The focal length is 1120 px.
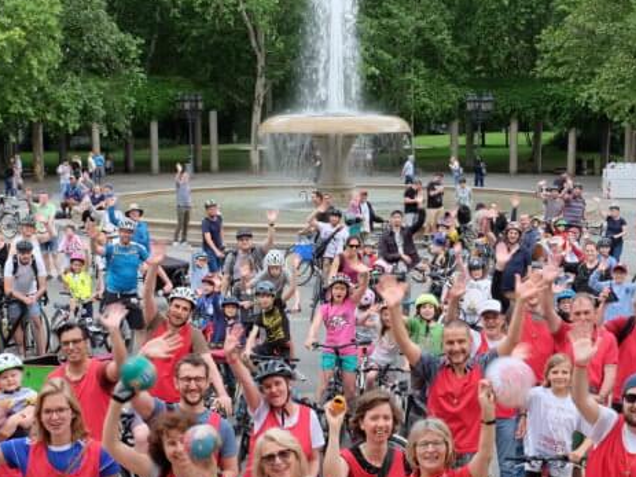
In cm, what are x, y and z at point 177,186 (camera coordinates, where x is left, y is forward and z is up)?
(310, 2501, 114)

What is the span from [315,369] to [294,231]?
491 inches

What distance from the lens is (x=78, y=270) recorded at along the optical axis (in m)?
13.3

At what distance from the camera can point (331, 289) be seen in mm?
10149

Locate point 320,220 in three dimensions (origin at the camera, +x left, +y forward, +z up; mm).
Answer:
(-46, 18323, 281)

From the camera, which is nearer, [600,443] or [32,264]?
[600,443]

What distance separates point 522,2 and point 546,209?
2553cm

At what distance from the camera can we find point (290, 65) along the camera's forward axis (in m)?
48.6

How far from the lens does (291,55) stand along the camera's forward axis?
48.1m

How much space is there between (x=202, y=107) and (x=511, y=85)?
13.4 m

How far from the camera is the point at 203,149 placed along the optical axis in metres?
63.5

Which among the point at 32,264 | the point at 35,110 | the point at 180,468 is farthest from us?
the point at 35,110

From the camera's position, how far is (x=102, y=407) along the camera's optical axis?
6.85 m

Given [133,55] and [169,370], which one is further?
[133,55]

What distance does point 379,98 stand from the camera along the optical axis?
4802 centimetres

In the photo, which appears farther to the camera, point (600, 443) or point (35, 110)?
point (35, 110)

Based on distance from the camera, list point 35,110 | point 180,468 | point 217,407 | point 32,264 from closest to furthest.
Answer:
point 180,468 → point 217,407 → point 32,264 → point 35,110

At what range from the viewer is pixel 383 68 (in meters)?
47.1

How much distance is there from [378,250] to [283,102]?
35.6 m

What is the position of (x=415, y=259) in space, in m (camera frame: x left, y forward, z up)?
(-1.66, 19.12, -0.36)

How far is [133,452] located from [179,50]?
4630cm

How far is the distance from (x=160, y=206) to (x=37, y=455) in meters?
26.7

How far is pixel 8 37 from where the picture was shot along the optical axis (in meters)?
36.6
